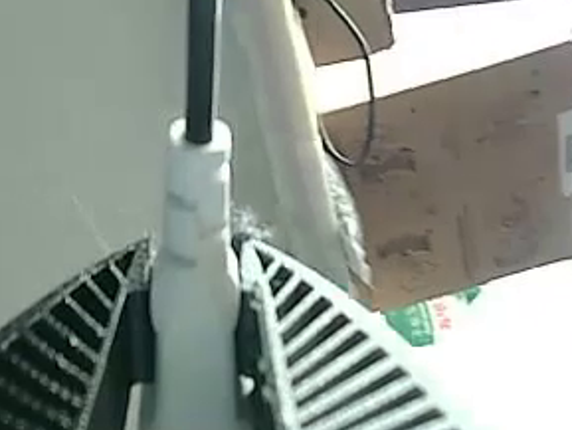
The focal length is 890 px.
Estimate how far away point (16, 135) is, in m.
0.477
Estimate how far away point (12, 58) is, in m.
0.452
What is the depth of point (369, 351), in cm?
10.4
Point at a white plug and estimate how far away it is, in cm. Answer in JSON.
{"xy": [192, 423], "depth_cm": 12.4}
